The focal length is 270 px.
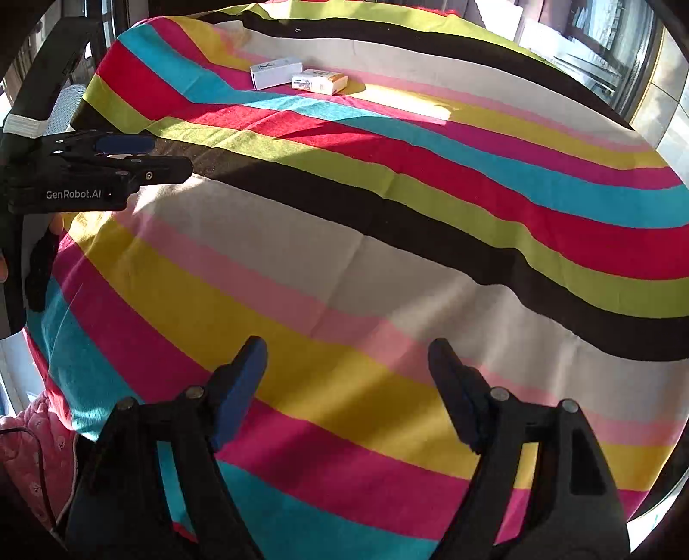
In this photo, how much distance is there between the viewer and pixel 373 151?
0.243 meters

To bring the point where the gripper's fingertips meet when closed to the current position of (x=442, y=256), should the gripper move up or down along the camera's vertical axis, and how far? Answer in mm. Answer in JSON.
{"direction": "up", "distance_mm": 47}

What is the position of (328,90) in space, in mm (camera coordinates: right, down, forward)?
(-31, -269, 326)

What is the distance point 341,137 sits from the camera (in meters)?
0.254

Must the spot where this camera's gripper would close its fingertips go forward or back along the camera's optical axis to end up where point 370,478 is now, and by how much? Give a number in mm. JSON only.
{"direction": "back", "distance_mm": 29}

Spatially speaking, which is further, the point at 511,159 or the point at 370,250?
the point at 511,159

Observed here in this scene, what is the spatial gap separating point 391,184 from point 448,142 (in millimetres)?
132

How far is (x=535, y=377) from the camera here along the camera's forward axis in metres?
0.134

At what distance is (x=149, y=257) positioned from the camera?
6.02 inches

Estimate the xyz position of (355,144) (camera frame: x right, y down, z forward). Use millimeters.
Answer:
(6, -129, 248)

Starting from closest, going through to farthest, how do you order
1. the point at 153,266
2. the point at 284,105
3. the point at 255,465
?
the point at 255,465
the point at 153,266
the point at 284,105

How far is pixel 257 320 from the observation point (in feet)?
0.462

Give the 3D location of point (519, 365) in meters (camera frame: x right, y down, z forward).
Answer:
(0.111, 0.061, 0.138)

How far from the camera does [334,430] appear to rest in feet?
0.369

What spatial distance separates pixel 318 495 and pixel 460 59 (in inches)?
21.65

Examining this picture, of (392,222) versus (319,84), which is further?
(319,84)

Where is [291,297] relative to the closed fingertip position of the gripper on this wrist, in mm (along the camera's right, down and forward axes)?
(-35, -21, 22)

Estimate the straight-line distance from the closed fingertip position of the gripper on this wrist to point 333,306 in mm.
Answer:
30

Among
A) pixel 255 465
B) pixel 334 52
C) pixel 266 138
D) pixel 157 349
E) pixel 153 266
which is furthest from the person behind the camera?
pixel 334 52

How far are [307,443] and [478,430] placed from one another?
0.081 meters

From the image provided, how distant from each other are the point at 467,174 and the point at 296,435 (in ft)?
0.883

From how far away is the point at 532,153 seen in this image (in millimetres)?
292

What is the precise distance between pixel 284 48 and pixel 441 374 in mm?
561

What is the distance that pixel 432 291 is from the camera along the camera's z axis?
0.532 ft

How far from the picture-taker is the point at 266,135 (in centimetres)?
24.8

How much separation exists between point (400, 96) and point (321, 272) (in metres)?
0.356

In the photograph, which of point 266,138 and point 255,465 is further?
point 266,138
